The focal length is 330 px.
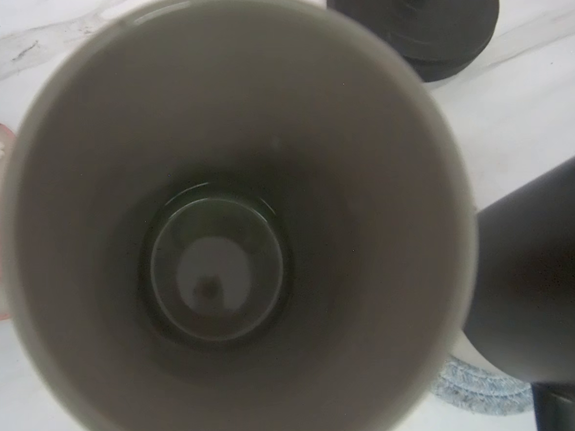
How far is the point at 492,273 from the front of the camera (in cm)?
14.1

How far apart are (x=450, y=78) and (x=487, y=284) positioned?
0.524 feet

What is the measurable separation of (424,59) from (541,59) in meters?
0.096

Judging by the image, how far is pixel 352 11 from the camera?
0.768ft

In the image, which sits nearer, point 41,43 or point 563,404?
point 563,404

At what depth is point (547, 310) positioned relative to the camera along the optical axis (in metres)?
0.121

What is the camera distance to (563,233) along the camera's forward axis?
0.379ft

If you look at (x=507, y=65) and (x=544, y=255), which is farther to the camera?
(x=507, y=65)

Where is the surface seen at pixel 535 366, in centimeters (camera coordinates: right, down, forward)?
(8.6, 5.1, 13.8)

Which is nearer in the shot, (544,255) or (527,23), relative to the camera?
(544,255)

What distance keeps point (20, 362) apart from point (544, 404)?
23.3 centimetres

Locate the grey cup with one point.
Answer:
(237, 229)

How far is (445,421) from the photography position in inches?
7.36

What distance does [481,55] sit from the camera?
0.266 m

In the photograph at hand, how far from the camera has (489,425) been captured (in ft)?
0.631

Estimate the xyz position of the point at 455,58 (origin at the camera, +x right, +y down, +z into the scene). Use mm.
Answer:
(102, -92, 242)

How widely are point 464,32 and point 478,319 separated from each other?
181mm

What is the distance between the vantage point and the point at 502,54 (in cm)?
27.0
